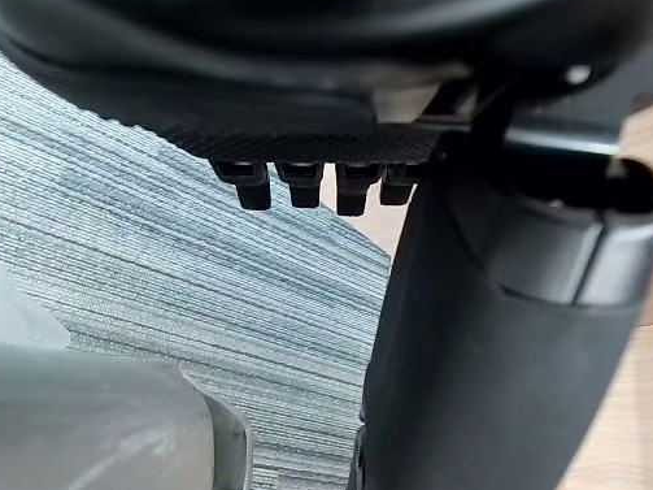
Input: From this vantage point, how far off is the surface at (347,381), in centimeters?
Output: ~54.9 centimeters
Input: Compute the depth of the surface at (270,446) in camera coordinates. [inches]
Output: ~18.4 inches
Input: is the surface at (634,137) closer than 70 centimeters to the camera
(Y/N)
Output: Y
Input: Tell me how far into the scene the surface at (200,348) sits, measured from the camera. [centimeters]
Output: ~46.1 centimeters
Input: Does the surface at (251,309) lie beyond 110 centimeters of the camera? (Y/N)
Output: N
